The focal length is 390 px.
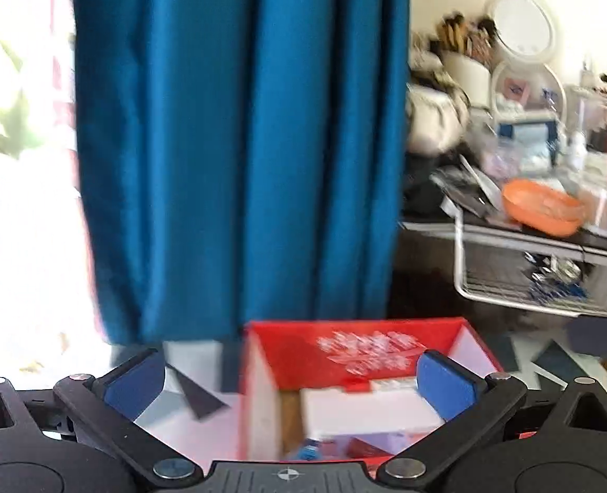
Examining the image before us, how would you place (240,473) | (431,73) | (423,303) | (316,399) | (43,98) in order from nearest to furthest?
(240,473) → (316,399) → (431,73) → (43,98) → (423,303)

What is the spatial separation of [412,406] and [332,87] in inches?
17.29

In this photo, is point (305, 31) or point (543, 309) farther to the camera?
point (543, 309)

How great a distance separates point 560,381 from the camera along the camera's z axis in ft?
1.84

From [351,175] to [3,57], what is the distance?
2.337 feet

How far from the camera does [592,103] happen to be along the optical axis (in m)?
0.74

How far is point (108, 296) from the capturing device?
1.871ft

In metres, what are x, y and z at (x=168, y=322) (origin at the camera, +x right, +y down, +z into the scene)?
(-0.219, 0.123, 0.604)

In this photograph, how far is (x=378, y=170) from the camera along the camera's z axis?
0.53m

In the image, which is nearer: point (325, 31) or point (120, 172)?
point (325, 31)

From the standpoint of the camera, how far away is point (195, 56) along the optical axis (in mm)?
370

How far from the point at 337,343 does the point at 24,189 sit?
698 mm

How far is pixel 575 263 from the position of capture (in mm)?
589

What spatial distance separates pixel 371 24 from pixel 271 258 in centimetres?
34.7

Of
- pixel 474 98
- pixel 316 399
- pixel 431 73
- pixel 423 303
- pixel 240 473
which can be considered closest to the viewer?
pixel 240 473

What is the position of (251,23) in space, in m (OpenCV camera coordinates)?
(-0.057, -0.252, 0.391)

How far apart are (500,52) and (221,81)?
2.482ft

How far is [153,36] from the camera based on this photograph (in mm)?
348

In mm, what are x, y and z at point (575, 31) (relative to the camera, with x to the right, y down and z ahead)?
(756, -598, 768)

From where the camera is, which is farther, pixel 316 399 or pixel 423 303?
pixel 423 303

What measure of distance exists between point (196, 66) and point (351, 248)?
0.33 meters

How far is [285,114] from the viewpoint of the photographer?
17.61 inches

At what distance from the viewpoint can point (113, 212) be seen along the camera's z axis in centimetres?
50.2
